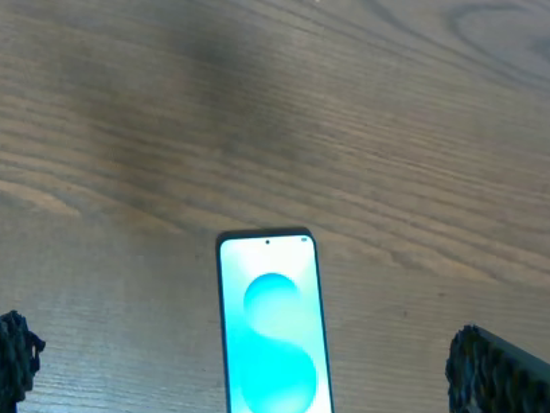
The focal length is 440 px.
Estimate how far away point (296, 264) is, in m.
0.324
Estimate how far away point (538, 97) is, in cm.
42.9
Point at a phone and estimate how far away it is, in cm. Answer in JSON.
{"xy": [272, 316], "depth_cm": 31.2}
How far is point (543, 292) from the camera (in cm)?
38.0
